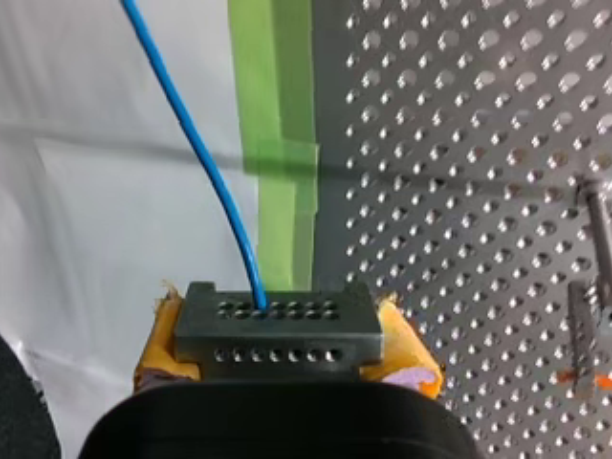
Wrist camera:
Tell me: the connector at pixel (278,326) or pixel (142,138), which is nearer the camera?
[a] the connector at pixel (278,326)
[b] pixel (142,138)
[a] the connector at pixel (278,326)
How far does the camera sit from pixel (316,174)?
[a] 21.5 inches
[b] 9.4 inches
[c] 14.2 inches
[c] 14.2 inches
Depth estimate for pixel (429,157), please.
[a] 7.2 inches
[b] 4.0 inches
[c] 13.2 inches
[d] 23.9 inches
[c] 13.2 inches
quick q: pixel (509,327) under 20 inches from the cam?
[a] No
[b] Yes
[b] Yes
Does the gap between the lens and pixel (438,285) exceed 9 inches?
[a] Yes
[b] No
[a] Yes
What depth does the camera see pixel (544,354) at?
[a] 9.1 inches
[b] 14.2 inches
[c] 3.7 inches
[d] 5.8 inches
[b] 14.2 inches
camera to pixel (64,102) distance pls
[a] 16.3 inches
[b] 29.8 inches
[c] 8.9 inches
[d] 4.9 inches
[a] 16.3 inches
